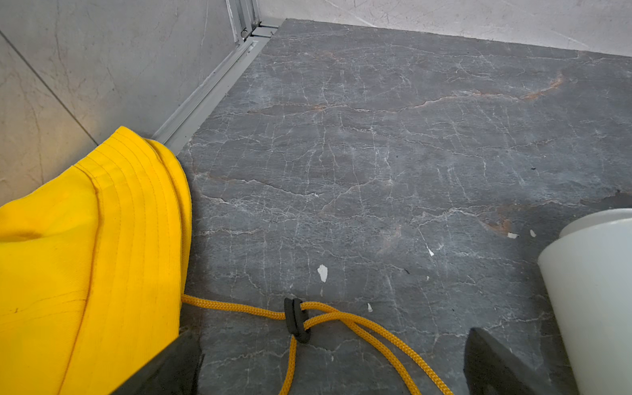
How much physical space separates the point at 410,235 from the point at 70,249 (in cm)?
20.6

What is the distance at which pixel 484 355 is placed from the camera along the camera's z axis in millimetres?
78

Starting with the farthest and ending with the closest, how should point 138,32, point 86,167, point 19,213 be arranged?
point 138,32, point 86,167, point 19,213

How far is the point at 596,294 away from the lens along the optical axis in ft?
0.353

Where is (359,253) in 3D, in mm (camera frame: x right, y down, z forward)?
(29, 34, 174)

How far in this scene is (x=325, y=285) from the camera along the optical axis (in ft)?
0.538

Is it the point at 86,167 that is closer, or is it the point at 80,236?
the point at 80,236

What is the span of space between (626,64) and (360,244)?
1.240 ft

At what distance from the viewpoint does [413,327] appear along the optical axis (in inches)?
5.80

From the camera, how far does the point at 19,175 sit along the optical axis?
0.221 m

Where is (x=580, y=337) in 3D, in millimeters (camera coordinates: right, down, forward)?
(116, 57, 111)

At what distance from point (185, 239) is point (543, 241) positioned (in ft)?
0.763

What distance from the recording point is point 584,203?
185 mm

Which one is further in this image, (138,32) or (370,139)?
(138,32)

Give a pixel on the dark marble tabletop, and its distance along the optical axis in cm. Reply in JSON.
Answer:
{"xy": [363, 154], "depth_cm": 22.5}

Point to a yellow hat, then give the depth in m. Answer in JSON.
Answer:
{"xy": [50, 278], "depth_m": 0.153}

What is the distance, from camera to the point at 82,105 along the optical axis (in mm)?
250

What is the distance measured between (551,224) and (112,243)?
0.285 metres

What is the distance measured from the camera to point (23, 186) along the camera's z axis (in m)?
0.224
